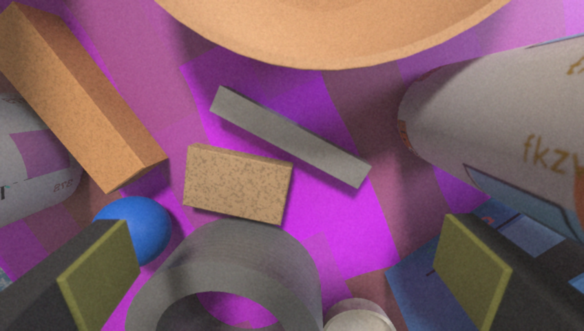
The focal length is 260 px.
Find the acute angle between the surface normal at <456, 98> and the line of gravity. 90°
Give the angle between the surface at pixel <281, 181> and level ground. 0°
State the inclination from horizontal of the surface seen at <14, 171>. 90°
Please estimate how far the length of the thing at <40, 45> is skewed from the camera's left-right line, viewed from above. 57°
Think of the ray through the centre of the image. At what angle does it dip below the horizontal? 74°
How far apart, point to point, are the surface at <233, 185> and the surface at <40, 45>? 11.7 cm
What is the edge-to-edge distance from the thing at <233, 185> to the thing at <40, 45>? 1.7 cm
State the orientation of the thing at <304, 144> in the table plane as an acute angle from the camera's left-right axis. 28°
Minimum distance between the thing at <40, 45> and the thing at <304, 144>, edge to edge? 4.6 cm
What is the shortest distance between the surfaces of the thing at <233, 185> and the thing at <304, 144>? 0.8 cm
